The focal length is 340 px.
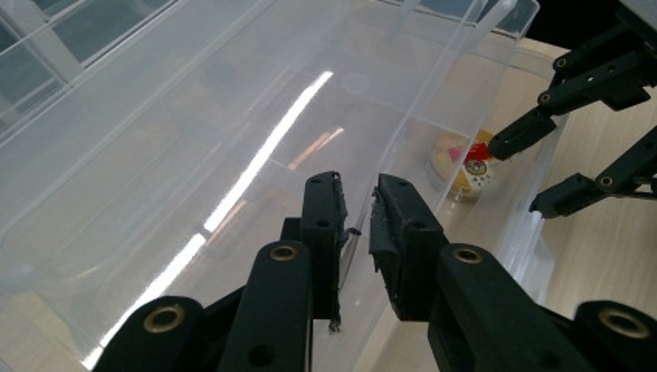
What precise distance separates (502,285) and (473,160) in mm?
254

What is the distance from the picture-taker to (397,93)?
0.312 m

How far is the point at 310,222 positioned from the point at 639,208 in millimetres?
346

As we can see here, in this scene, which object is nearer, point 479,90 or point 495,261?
point 495,261

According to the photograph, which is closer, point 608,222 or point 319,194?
point 319,194

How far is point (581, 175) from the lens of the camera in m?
0.187

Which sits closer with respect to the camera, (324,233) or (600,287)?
(324,233)

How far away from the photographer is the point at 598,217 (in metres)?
0.289

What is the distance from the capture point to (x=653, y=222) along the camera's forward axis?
28.4cm

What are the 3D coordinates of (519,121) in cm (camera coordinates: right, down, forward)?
(12.8, -4.3, 22.5)

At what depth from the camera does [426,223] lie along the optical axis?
0.080 meters

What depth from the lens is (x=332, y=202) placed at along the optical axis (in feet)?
0.298

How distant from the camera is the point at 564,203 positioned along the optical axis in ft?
0.641

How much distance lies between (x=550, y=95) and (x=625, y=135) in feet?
0.661

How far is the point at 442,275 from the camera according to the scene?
0.071 meters

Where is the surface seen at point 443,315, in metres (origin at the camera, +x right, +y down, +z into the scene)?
(0.025, 0.028, 0.074)

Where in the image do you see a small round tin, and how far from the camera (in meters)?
(465, 163), 0.293 meters
